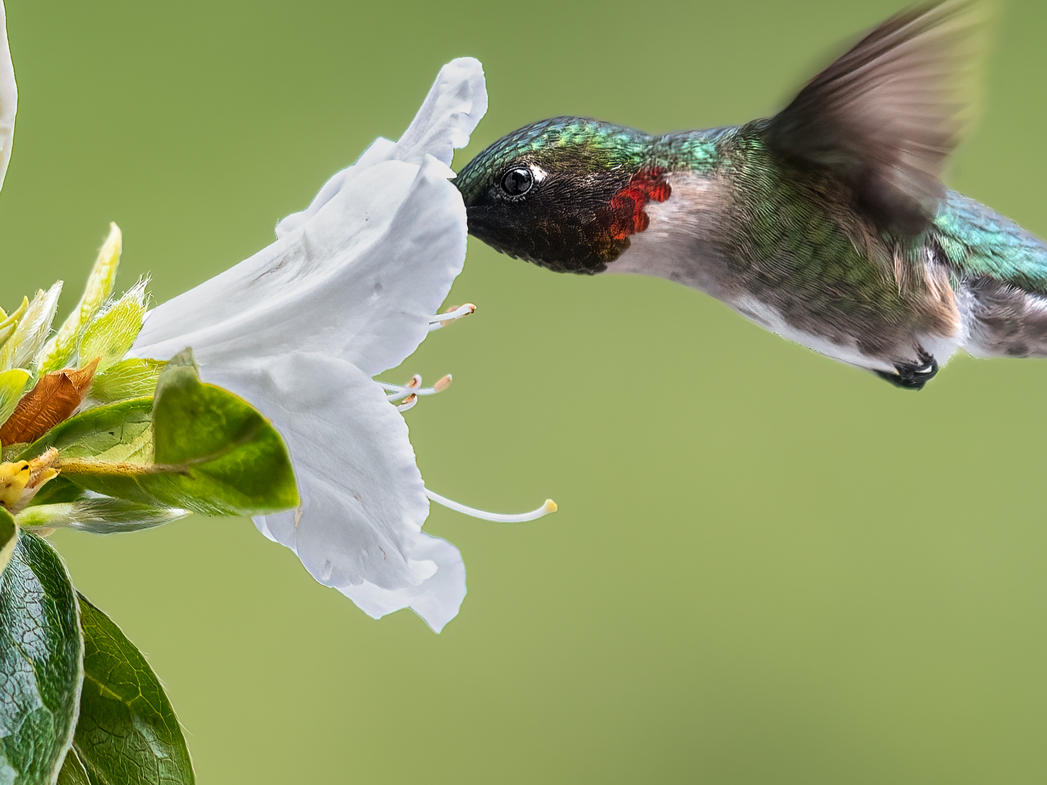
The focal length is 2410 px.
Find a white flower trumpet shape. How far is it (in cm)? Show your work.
Location: (337, 347)
Endpoints: (333, 585), (443, 67)
Apparent span = sqrt((443 - 333)^2 + (585 - 67)^2) = 530 px
True span: about 4.1 cm
Depth = focal length * true span / apparent span = 2410 * 4.1 / 530 = 18.6 cm
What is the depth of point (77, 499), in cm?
19.5
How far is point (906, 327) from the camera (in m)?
0.284
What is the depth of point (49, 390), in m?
0.193
